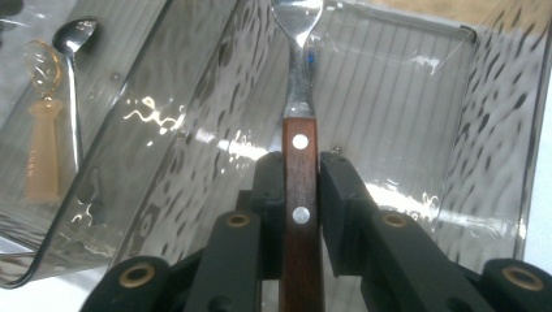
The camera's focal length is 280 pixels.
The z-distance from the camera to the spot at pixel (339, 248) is 72 mm.
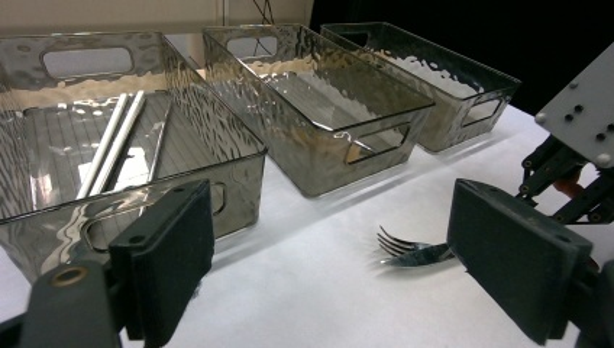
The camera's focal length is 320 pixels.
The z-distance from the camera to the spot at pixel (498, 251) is 80 mm.
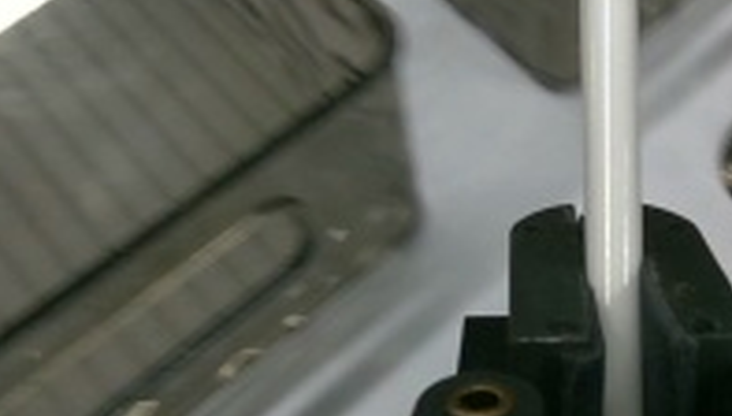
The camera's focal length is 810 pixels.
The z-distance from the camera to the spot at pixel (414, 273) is 216 mm.
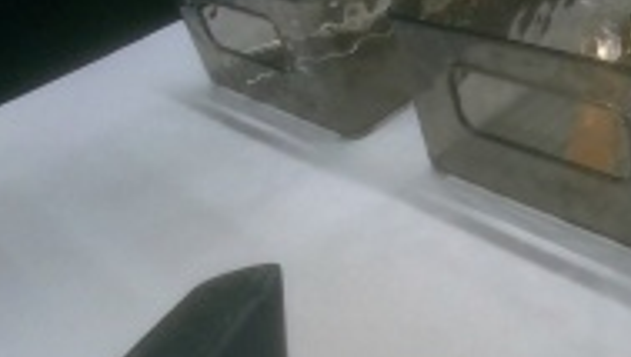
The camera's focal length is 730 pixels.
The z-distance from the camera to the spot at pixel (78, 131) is 482 mm.
